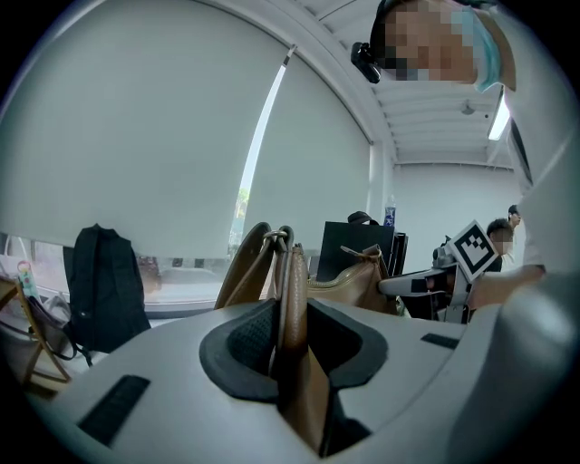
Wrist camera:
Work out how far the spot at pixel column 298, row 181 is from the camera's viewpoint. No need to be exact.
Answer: The estimated depth of the spot at pixel column 298, row 181 from the camera is 91cm.
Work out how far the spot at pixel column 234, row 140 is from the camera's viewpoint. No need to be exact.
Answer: The estimated depth of the spot at pixel column 234, row 140 from the camera is 60cm.
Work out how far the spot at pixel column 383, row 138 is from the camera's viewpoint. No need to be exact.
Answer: The estimated depth of the spot at pixel column 383, row 138 from the camera is 178cm.
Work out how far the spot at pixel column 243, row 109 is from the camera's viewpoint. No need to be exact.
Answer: The estimated depth of the spot at pixel column 243, row 109 from the camera is 59cm.
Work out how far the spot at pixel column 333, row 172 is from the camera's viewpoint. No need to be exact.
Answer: The estimated depth of the spot at pixel column 333, row 172 from the camera is 119cm.
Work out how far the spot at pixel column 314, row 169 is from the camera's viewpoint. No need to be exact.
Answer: The estimated depth of the spot at pixel column 314, row 169 from the camera is 101cm.
